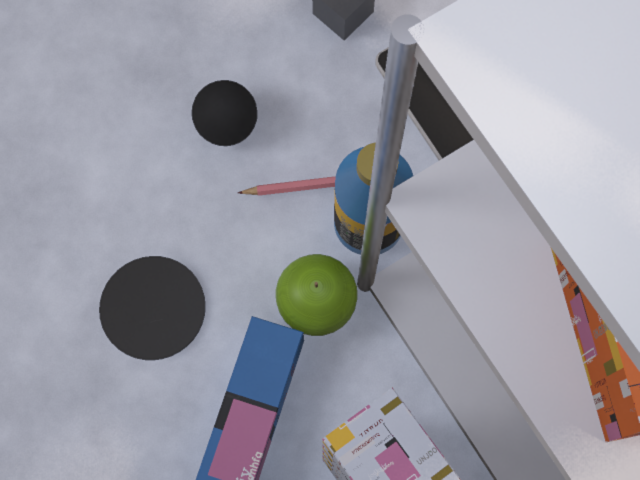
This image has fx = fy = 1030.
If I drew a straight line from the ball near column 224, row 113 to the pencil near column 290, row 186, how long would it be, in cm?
8.6
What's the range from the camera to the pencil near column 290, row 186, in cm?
89.3
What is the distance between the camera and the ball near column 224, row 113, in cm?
86.3
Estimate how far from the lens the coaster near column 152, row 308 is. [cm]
86.9
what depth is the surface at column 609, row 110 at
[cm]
42.3
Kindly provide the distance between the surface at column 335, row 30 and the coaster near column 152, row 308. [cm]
30.0
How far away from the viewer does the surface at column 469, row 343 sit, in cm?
85.1
